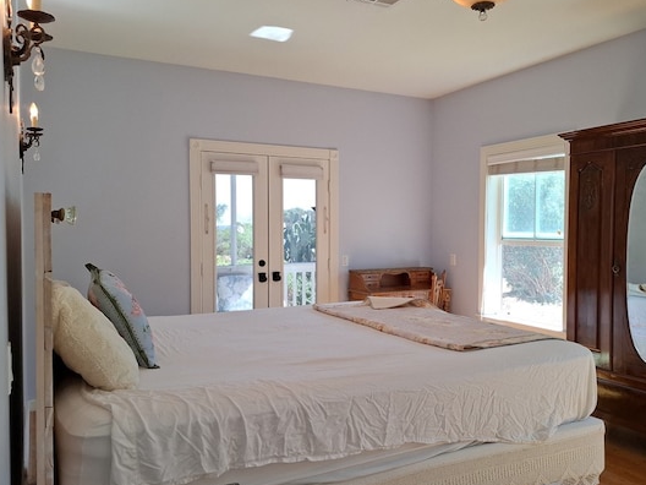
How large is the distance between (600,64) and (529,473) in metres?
3.07

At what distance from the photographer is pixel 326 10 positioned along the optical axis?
11.0 feet

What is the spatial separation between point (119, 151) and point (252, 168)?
1097 millimetres

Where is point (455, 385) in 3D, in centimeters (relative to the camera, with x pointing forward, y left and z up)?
(215, -53, -57)

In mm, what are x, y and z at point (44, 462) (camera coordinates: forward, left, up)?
(1542, 775, -613)

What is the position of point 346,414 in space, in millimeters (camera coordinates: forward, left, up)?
(1946, -87, -619)

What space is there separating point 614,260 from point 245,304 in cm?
300

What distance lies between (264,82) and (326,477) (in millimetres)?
3755

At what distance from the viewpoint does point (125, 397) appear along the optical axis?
1.77 metres

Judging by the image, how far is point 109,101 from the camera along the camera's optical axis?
433cm

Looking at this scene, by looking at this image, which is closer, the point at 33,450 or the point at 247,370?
the point at 33,450

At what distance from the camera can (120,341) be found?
6.39 ft

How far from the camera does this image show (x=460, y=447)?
7.06 feet

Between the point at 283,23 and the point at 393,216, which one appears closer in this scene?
the point at 283,23

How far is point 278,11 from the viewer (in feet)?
11.1

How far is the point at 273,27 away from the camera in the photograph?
3655 mm

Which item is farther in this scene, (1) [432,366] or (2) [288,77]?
(2) [288,77]

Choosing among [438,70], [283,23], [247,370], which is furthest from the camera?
[438,70]

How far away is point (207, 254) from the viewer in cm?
471

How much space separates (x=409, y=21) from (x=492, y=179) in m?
1.96

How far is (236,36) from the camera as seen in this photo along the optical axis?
3.83 metres

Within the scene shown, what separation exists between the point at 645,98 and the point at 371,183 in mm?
2524

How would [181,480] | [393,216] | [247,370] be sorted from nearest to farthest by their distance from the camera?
[181,480]
[247,370]
[393,216]
